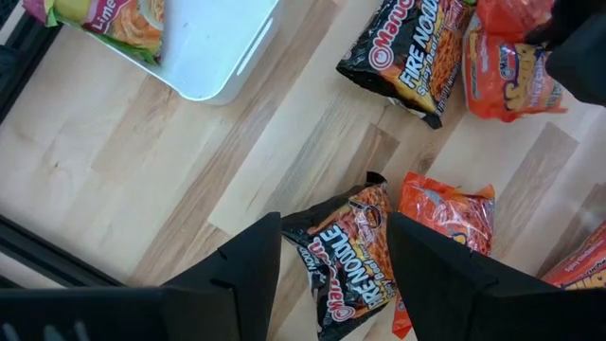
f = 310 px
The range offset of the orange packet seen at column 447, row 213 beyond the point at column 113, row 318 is 256 millimeters.
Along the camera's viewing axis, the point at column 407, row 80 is 294 millimeters out.
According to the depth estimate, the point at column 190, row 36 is 312 millimeters from the camera.
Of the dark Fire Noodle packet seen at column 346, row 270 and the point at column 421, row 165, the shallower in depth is the dark Fire Noodle packet seen at column 346, row 270.
